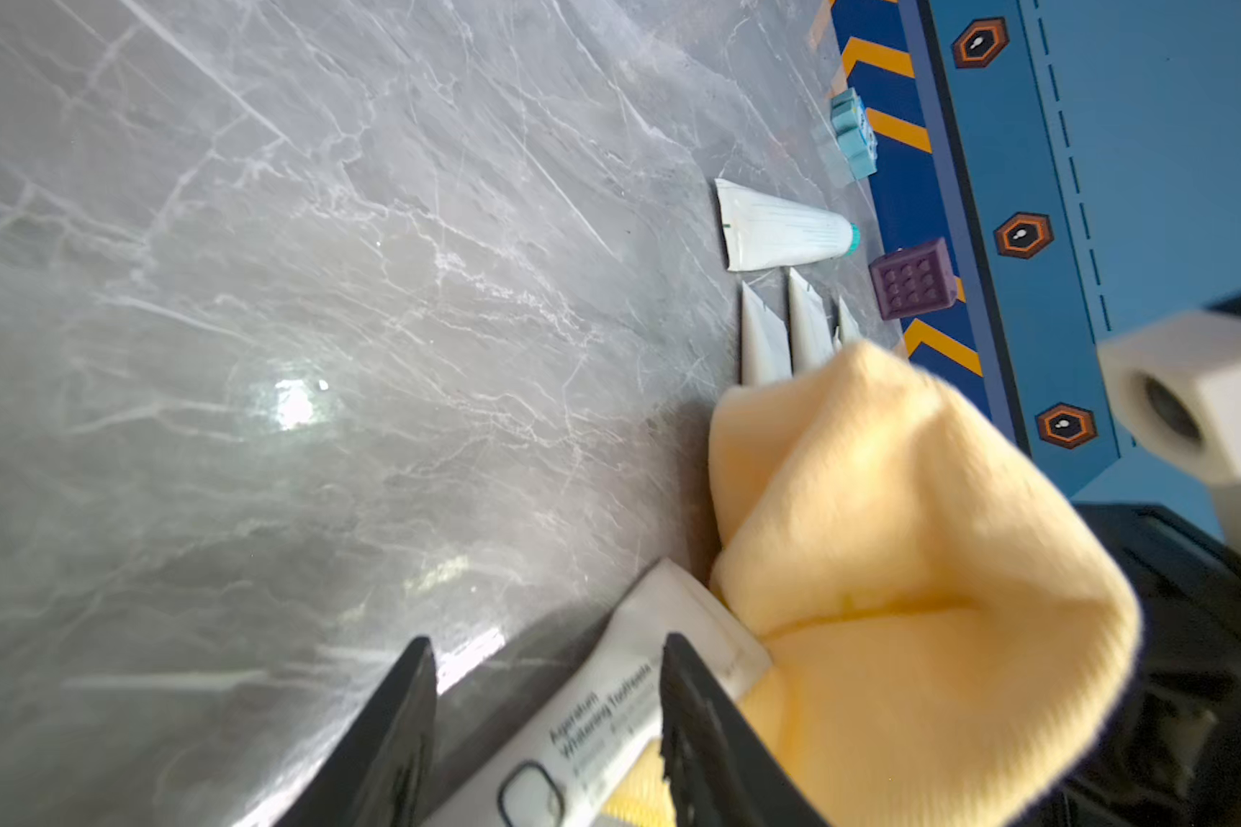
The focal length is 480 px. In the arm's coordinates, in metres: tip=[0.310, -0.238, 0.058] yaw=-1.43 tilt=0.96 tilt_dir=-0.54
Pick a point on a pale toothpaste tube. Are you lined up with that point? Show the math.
Pale toothpaste tube: at (545, 783)
Spot straight below the gripper: (435, 620)
Error right in the image ≈ 0.025 m
Error up in the image ≈ -0.038 m
Image right, in the arm's axes = (cos(yaw), sin(yaw)) = (cos(-1.43), sin(-1.43)) = (0.140, -0.990)
Image up, in the arm's axes = (-sin(yaw), cos(yaw)) = (0.990, 0.140)
Move = error right · image right + error up · image up = 0.025 · (0.140, -0.990) + (-0.038) · (0.990, 0.140) = (-0.034, -0.030) m
Goal = tip + move = (0.310, -0.238) + (-0.034, -0.030) = (0.276, -0.268) m
Distance to move = √((-0.034)² + (-0.030)²) = 0.045 m
Lined up (within 0.02 m)? 0.045 ≥ 0.02, so no
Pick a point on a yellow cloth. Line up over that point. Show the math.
Yellow cloth: at (923, 585)
Spot straight below the gripper: (435, 620)
Error right in the image ≈ 0.109 m
Error up in the image ≈ 0.007 m
Image right, in the arm's axes = (cos(yaw), sin(yaw)) = (cos(-1.43), sin(-1.43)) = (0.140, -0.990)
Image up, in the arm's axes = (-sin(yaw), cos(yaw)) = (0.990, 0.140)
Move = error right · image right + error up · image up = 0.109 · (0.140, -0.990) + 0.007 · (0.990, 0.140) = (0.022, -0.107) m
Goal = tip + move = (0.310, -0.238) + (0.022, -0.107) = (0.332, -0.345) m
Distance to move = √(0.022² + (-0.107)²) = 0.109 m
Lined up already (within 0.02 m)? 0.109 ≥ 0.02, so no
